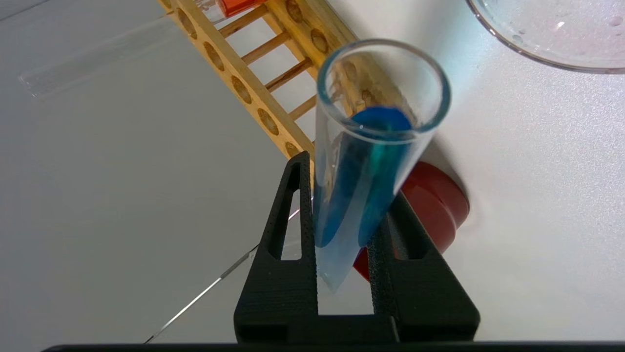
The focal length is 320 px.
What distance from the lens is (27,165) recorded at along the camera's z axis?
34.8cm

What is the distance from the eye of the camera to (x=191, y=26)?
218mm

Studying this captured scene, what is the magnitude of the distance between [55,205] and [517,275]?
46.8 cm

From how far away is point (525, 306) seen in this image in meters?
0.28

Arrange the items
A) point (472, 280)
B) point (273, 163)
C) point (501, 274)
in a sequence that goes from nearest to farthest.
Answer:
point (501, 274) < point (472, 280) < point (273, 163)

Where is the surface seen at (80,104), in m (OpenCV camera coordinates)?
(-0.273, -0.082, 0.372)

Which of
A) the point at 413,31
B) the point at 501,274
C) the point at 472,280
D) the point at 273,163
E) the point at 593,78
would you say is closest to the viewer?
the point at 593,78

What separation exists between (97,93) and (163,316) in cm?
27.6

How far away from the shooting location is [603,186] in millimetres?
156

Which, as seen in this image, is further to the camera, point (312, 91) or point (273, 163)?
point (273, 163)

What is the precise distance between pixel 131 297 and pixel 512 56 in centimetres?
41.0

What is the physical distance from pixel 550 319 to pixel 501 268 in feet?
0.18

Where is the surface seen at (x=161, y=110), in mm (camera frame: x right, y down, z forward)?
(-187, -80, 395)

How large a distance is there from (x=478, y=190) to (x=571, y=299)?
10.4cm

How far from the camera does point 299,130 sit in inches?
7.95

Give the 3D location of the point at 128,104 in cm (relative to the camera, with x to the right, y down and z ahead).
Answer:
(-22.3, -8.5, 38.6)

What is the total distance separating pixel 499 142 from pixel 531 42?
0.311ft

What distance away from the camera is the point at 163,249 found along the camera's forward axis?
0.37 metres

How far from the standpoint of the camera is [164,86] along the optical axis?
1.317 feet

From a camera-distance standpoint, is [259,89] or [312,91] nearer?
[259,89]

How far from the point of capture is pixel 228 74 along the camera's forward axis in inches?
8.39

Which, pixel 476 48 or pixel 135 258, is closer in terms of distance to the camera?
pixel 476 48

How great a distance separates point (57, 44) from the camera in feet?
1.23
